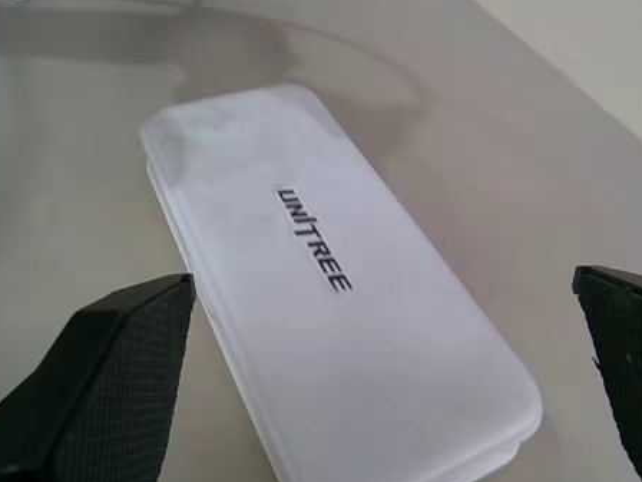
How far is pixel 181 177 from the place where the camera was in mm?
242

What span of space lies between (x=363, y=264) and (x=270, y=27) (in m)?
0.222

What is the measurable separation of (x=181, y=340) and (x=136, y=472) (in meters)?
0.027

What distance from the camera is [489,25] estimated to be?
412mm

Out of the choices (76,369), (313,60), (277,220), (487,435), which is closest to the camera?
(76,369)

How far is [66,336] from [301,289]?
0.444 feet

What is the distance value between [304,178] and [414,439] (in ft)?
0.391

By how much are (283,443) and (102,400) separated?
112 mm

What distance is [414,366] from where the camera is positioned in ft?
0.618

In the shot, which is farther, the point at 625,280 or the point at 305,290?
the point at 305,290

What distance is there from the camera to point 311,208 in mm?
232

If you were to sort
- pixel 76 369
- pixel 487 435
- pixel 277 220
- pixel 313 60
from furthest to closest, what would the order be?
pixel 313 60 > pixel 277 220 > pixel 487 435 > pixel 76 369

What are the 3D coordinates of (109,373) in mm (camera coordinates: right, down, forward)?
(-25, 16, 68)

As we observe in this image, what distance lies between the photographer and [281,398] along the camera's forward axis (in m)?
0.177

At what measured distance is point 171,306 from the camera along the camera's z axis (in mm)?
92

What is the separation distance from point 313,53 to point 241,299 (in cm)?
21.1

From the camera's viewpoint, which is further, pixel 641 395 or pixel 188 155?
pixel 188 155

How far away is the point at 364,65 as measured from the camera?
35.2cm

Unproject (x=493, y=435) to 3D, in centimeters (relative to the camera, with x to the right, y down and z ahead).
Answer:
(5.4, 6.1, 17.2)

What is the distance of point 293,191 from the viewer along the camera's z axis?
0.237m

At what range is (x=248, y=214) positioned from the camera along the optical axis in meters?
0.227

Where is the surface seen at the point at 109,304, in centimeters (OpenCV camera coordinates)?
(-3.0, 0.9, 8.0)

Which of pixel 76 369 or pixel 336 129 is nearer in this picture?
pixel 76 369
